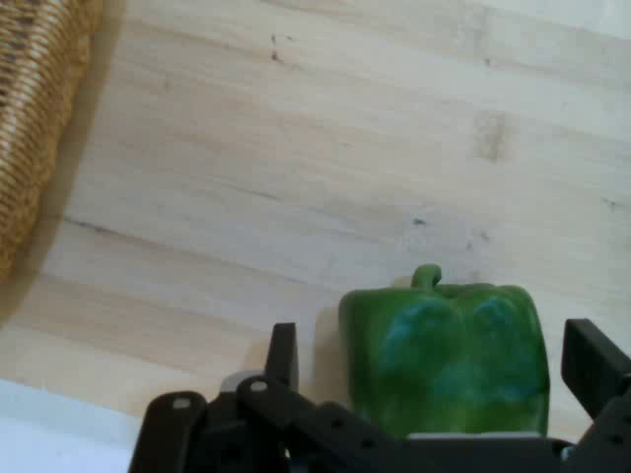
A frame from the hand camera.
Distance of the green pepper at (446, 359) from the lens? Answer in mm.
Roughly 184 mm.
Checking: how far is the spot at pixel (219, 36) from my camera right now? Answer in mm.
That's 267 mm.
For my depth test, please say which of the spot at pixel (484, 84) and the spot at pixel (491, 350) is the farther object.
The spot at pixel (484, 84) is the more distant one.
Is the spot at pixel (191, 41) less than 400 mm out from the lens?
Yes
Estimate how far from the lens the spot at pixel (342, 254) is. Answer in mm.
Close to 248 mm.
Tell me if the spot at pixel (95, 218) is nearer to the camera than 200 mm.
No
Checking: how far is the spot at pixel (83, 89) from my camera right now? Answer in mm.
That's 262 mm.
